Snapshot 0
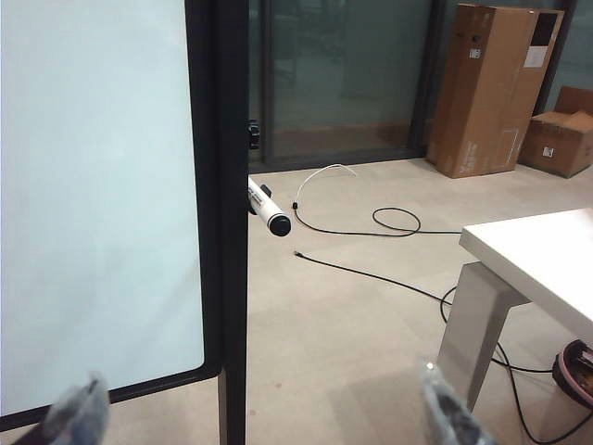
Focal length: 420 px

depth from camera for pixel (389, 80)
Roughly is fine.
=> 2611 mm
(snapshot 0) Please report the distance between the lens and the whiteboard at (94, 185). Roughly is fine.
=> 282 mm
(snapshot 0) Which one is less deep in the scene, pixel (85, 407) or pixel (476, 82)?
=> pixel (85, 407)
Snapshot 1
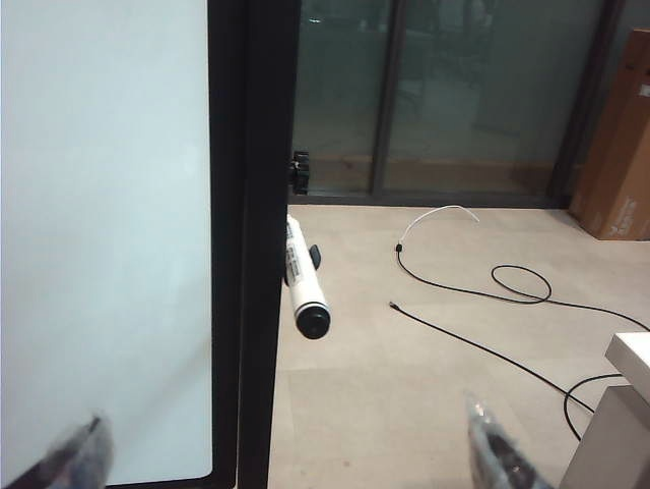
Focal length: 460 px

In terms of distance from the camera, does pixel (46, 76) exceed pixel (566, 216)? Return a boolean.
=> false
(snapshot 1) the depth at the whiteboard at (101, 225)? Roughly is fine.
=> 222 mm
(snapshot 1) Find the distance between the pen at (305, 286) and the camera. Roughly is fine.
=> 213 mm
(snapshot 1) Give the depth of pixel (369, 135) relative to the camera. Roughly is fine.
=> 2289 mm
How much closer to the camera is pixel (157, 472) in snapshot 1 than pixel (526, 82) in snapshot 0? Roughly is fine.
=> 2250 mm
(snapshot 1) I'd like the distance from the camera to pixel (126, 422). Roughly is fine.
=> 279 mm
